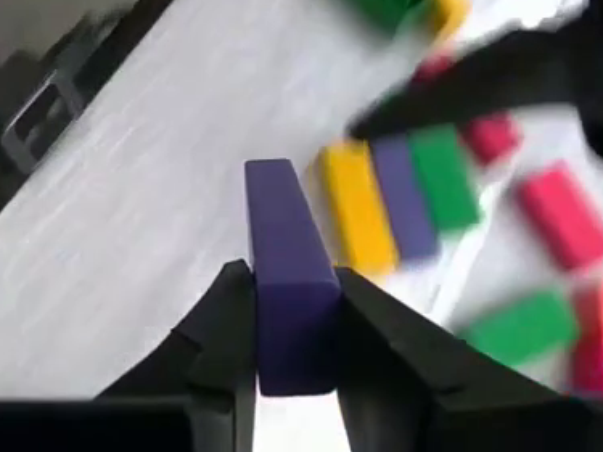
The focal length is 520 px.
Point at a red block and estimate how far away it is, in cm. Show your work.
Location: (568, 222)
Opposite edges: (535, 174), (594, 262)
Span in the image = √((594 - 535)² + (262 - 174)²) = 106 px
True span ≈ 5.9 cm
Depth = focal length × true span / span in the image = 520 × 5.9 / 106 = 28.9 cm
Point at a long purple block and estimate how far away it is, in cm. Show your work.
Location: (296, 282)
Opposite edges: (256, 279), (333, 274)
Span in the image = √((333 - 256)² + (279 - 274)²) = 77 px
True span ≈ 1.4 cm
Depth = focal length × true span / span in the image = 520 × 1.4 / 77 = 9.5 cm
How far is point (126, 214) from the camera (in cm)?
29.6
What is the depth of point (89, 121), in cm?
31.0
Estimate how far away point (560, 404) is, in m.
0.039
